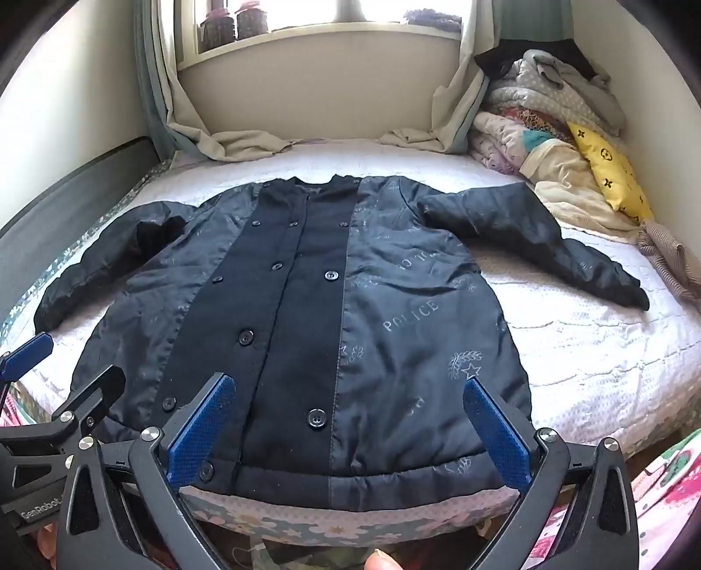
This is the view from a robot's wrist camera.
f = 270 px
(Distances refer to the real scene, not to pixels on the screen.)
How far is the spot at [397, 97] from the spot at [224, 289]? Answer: 103.8 centimeters
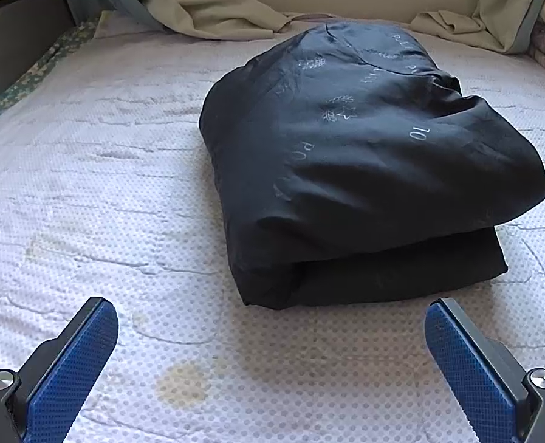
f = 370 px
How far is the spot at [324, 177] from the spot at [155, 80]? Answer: 56.6 centimeters
